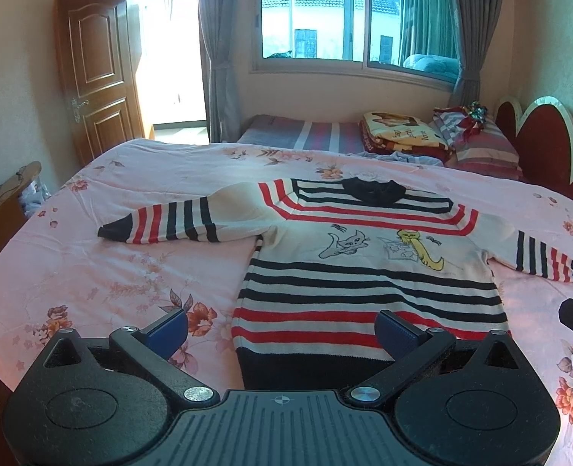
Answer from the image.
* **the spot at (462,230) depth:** 20.8 in
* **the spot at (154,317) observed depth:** 14.8 in
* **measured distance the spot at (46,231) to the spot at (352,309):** 27.2 in
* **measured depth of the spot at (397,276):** 17.4 in
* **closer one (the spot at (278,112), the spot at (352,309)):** the spot at (352,309)
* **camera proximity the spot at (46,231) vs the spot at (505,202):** the spot at (46,231)
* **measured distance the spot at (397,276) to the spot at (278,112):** 78.3 in
